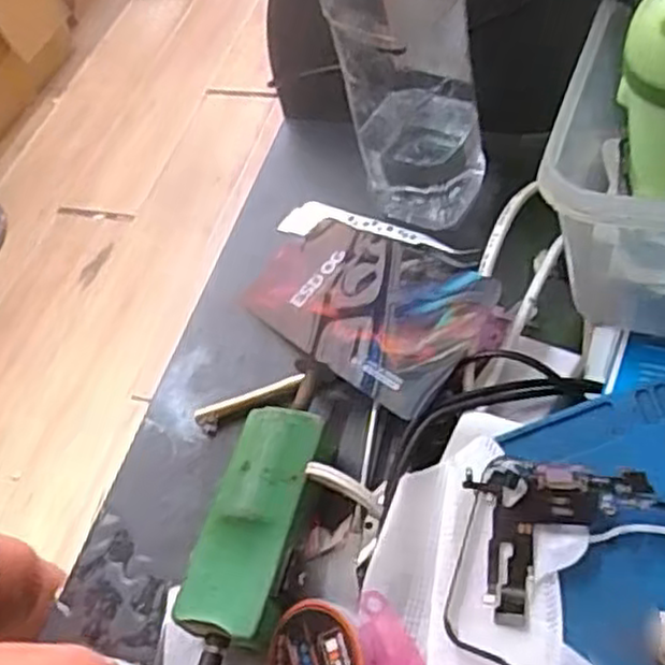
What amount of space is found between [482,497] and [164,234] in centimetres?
140.3

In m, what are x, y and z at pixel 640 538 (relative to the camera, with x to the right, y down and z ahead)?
(0.110, 0.073, 0.281)

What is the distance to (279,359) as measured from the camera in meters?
0.414

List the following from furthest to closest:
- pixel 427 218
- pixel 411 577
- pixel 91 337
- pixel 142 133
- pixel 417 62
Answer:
pixel 142 133, pixel 91 337, pixel 427 218, pixel 417 62, pixel 411 577

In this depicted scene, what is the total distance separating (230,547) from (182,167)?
4.609 feet

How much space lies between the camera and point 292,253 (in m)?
0.462

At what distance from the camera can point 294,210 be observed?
0.475 m

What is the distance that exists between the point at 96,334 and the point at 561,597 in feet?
4.542

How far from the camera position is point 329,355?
392 millimetres

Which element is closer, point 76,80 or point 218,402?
point 218,402

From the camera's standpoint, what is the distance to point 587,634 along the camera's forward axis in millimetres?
281

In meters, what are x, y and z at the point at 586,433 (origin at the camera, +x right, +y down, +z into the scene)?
(0.099, 0.039, 0.305)

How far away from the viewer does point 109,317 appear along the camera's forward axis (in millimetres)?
1578

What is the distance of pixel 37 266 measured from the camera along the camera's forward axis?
1662mm

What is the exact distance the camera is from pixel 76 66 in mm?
1930

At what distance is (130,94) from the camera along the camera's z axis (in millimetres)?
1914

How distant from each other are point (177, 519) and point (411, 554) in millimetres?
128

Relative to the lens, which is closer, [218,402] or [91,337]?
[218,402]

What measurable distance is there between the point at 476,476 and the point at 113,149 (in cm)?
168.6

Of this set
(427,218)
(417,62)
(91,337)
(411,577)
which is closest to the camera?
(411,577)

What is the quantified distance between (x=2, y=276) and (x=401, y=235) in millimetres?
1431

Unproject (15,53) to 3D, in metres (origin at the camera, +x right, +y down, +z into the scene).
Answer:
(-0.745, -0.660, 1.843)
